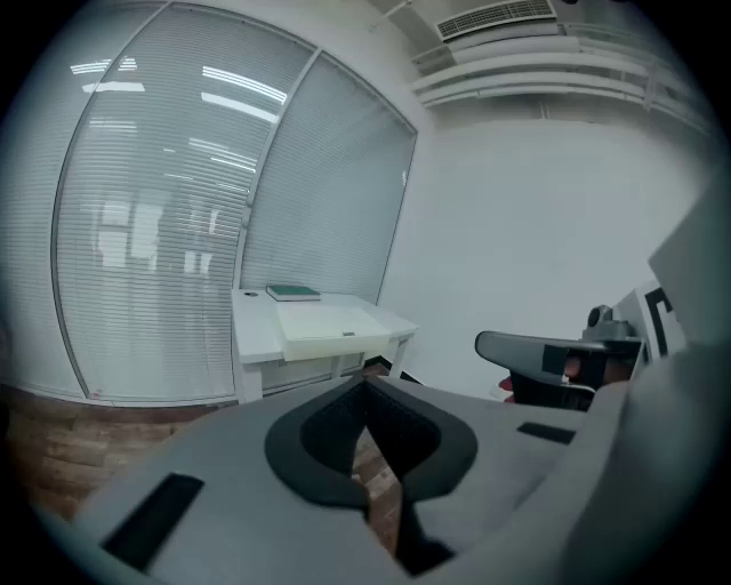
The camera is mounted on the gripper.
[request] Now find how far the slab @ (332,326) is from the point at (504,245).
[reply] Best guess: 119.3 cm.
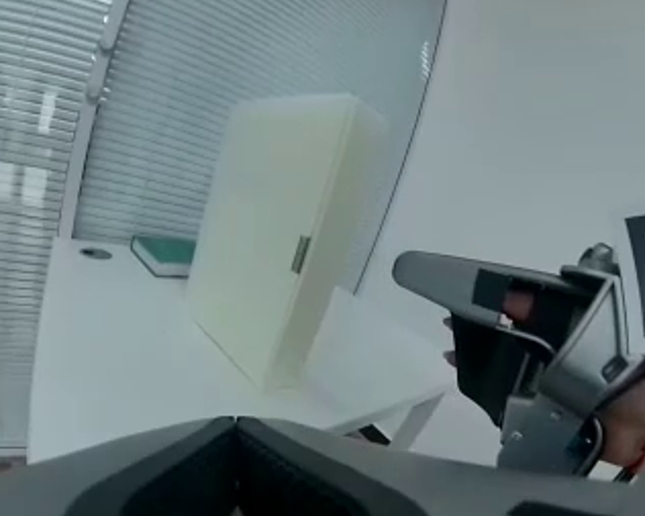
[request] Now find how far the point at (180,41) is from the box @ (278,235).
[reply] Best guess: 59.7 cm.
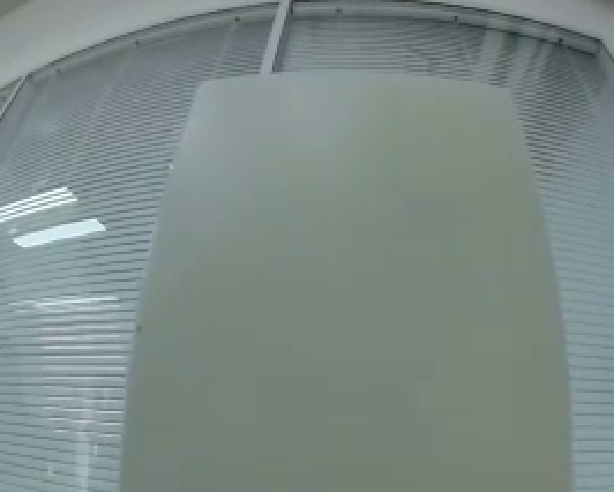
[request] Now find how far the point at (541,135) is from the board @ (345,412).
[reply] Best guess: 98.1 cm.
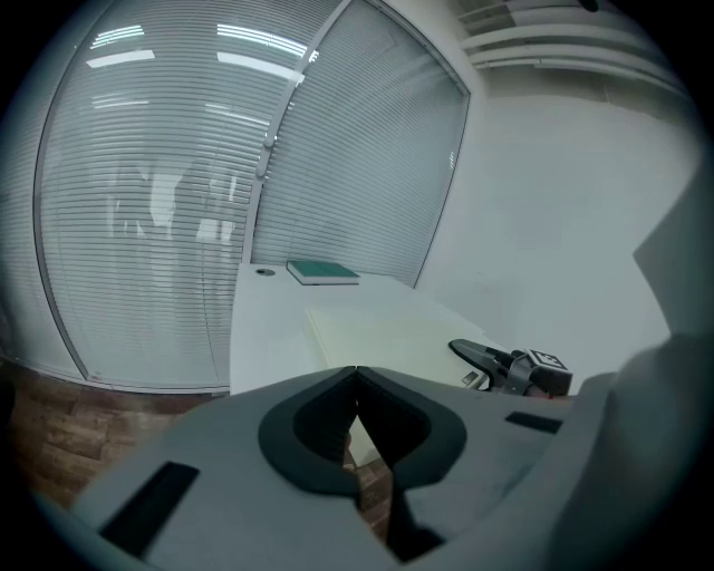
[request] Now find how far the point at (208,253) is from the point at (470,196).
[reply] Best guess: 143.2 cm.
